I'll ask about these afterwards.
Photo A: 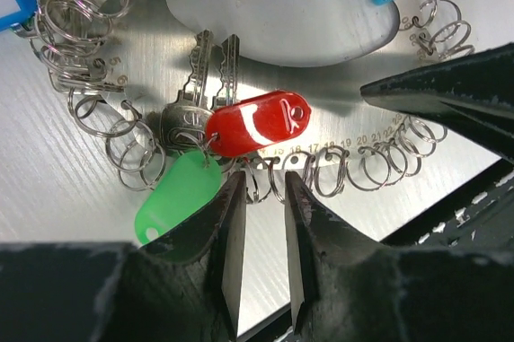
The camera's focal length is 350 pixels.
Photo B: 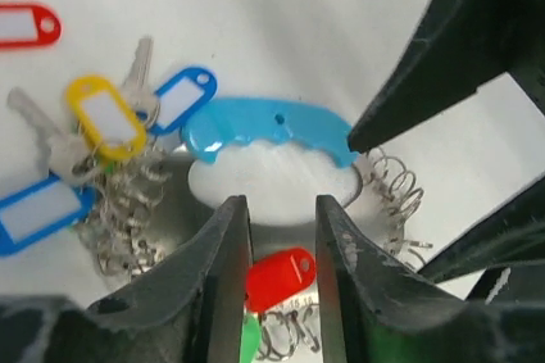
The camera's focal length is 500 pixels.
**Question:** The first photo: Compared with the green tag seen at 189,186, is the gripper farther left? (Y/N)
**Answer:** N

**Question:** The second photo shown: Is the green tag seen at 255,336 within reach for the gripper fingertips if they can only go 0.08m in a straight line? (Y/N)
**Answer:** N

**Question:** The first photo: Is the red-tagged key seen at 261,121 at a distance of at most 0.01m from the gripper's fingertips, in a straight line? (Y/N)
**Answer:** N

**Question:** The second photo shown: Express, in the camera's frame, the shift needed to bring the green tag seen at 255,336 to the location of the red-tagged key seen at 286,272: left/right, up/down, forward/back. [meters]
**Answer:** right 0.01m, up 0.02m and forward 0.03m

